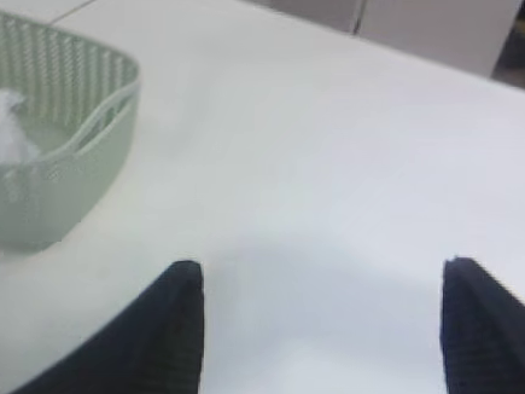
Relative to my gripper, is the single basket @ 35,164 on the left or the right?
(a) left (b) right

a

Compute the distance along the gripper's forward axis from the finger tips to the single basket @ 35,164.
(a) 17.4 inches (b) 3.7 inches (c) 8.0 inches

c

